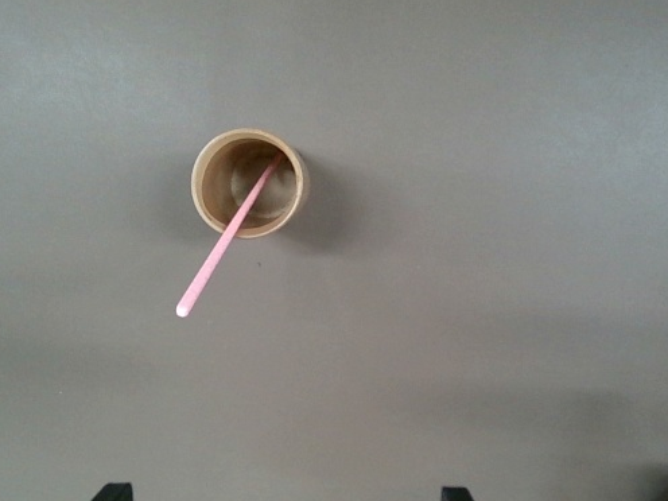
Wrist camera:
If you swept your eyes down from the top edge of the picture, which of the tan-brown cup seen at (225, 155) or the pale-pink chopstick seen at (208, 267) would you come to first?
the tan-brown cup
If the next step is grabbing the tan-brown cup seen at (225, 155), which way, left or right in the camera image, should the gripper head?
left
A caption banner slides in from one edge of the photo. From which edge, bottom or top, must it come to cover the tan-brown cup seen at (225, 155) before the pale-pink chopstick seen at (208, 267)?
top
